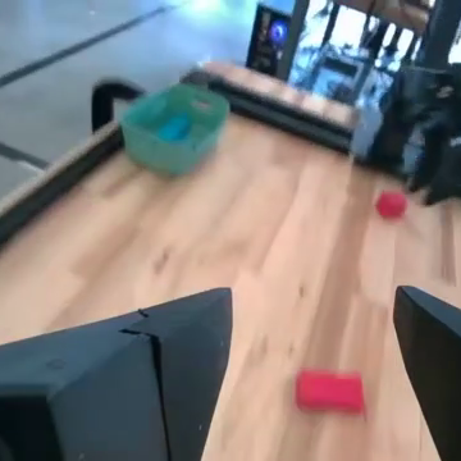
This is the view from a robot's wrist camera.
You point straight at the red block at (329, 391) after moving 1.5 in to the right and 8.2 in down.
In the pointing direction, the distance still to close between the jaws and the red block at (329, 391) is 8.3 in.
